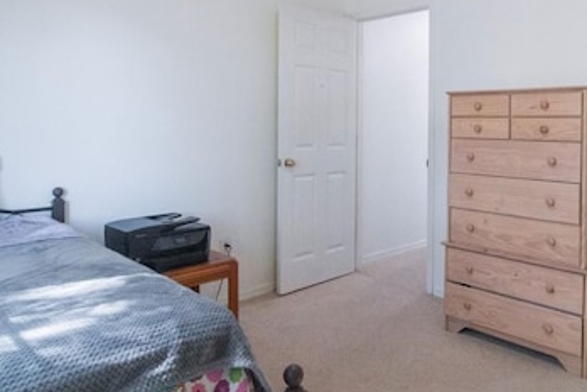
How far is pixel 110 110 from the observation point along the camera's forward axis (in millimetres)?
3024

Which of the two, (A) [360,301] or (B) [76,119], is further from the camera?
(A) [360,301]

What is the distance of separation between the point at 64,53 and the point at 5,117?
1.46 feet

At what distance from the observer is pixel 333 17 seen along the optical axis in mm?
3689

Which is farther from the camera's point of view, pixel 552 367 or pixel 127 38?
pixel 127 38

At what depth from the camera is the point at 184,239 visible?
9.30 feet

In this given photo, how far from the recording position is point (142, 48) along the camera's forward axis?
307 centimetres

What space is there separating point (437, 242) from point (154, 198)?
192 cm

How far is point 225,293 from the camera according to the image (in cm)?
351

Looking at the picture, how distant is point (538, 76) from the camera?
8.90 feet

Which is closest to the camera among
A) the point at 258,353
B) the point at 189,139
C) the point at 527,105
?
the point at 527,105

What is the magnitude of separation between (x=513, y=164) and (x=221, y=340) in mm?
1833

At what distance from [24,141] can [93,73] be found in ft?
1.65

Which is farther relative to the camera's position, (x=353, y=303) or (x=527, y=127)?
(x=353, y=303)

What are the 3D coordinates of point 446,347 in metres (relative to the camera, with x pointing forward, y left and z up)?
(2.73, -0.86, -0.83)

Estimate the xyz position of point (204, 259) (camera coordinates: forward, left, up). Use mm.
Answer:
(2910, 466, -336)

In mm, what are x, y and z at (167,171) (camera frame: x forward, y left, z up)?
(3273, 765, 173)

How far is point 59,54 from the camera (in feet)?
9.30

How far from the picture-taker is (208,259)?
293 cm

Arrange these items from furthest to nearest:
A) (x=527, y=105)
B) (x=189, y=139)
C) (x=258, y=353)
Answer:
(x=189, y=139)
(x=258, y=353)
(x=527, y=105)

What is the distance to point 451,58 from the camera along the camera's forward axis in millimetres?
3189

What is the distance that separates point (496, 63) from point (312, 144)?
1479 mm

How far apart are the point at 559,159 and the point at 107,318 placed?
2.05 metres
